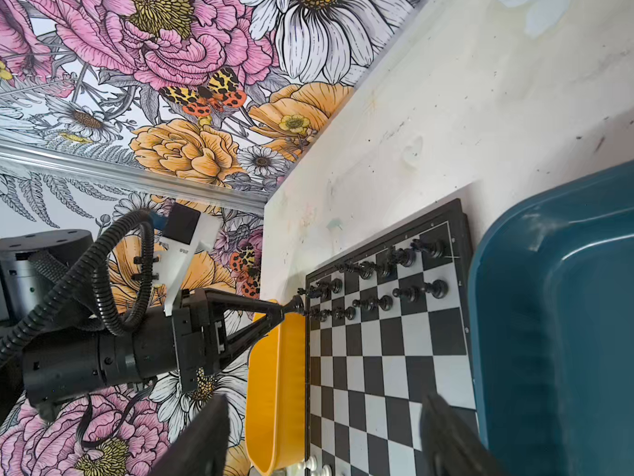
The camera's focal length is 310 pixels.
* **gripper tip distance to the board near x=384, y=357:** 258 millimetres
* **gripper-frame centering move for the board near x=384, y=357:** 67 millimetres right; 172 millimetres down
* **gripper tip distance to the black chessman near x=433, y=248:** 216 millimetres
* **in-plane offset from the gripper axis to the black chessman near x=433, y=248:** 102 millimetres right; 51 millimetres down
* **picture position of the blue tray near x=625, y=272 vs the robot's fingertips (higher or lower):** higher
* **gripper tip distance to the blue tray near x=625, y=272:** 200 millimetres
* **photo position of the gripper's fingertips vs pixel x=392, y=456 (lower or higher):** higher
